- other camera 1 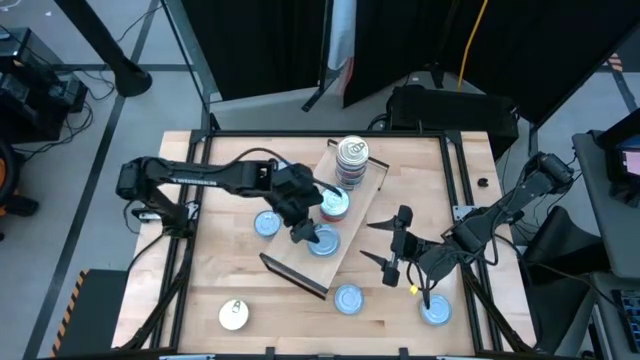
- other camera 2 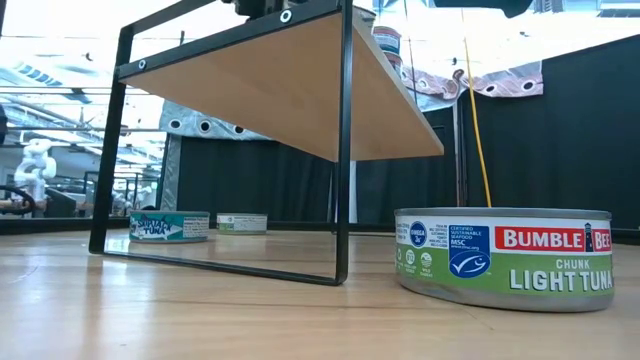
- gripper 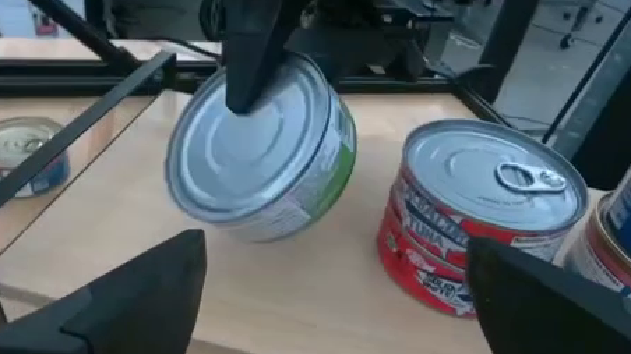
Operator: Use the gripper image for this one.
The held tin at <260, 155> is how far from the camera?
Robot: 18.3 cm
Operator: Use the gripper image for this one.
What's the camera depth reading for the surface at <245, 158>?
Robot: 18.6 cm
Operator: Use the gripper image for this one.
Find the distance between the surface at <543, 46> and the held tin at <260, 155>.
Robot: 412.9 cm
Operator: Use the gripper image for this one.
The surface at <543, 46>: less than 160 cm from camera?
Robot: no
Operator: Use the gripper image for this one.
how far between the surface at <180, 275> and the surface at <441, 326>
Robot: 16.7 cm
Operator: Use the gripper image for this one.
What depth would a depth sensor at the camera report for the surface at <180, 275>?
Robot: 8.6 cm
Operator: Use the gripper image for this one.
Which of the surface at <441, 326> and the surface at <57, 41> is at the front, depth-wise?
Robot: the surface at <441, 326>
